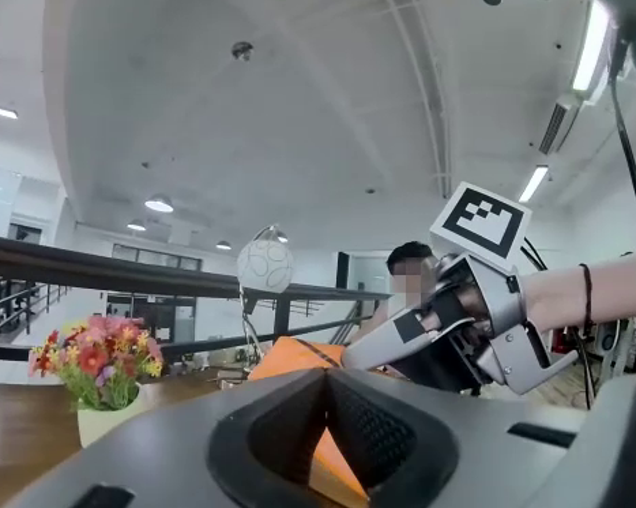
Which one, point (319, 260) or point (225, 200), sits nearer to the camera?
point (225, 200)

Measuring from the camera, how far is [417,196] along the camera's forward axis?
4.505 metres

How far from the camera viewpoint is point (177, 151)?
317.1 cm

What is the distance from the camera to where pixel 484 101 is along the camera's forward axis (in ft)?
6.141

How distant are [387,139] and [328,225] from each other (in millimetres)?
2940

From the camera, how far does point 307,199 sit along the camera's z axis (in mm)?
4898

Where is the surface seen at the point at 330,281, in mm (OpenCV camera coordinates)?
(359, 805, 6013)

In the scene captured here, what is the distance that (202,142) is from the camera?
306.2 cm

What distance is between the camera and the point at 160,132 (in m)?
2.673

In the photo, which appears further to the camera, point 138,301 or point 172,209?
point 138,301

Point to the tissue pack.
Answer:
[294, 356]

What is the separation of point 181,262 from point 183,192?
246.4 cm

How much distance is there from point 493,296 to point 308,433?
5.16 inches

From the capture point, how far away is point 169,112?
2.356m

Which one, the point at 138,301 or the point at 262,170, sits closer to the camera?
the point at 262,170

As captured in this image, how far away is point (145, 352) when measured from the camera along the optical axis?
0.198m

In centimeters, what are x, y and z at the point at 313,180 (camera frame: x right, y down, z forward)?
(-9.1, -153.1, 417.5)

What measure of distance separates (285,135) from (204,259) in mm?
4838
